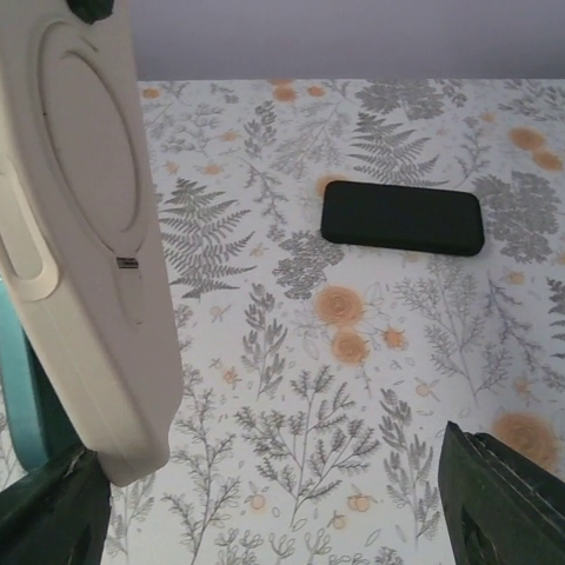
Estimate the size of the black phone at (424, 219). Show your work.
Real span ~ 15.0 cm
Edge pixels: (322, 209), (481, 226)
Span in the image = sqrt((481 - 322)**2 + (226 - 209)**2) = 160 px
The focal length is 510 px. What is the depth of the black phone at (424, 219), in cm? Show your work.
Depth = focal length * real span / span in the image = 510 * 15.0 / 160 = 47.8 cm
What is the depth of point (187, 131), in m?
0.576
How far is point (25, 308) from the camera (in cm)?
8.5
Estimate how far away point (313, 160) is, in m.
0.547
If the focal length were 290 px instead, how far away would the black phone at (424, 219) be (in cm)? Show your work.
Depth = focal length * real span / span in the image = 290 * 15.0 / 160 = 27.2 cm
